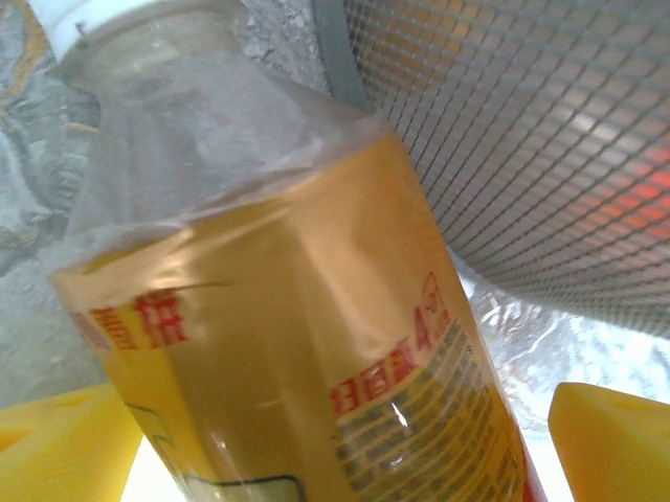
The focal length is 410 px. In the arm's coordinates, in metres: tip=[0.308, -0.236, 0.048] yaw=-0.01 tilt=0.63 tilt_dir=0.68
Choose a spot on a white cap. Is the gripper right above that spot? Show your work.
White cap: at (68, 21)
Going straight down, the gripper lands at: (345, 406)
Gap right in the image ~ -0.049 m
Gap up in the image ~ 0.069 m
Image right, in the arm's axes = (cos(yaw), sin(yaw)) = (cos(-0.01), sin(-0.01)) = (1.000, -0.010)
Image up, in the arm's axes = (-sin(yaw), cos(yaw)) = (0.010, 1.000)
Move = gap right * image right + gap up * image up = -0.049 * (1.000, -0.010) + 0.069 * (0.010, 1.000) = (-0.048, 0.069) m
Target = tip + move = (0.308, -0.236) + (-0.048, 0.069) = (0.260, -0.167) m
Distance to move = sqrt((-0.048)**2 + 0.069**2) = 0.084 m
Lined up (within 0.02 m)? 0.084 >= 0.02, so no
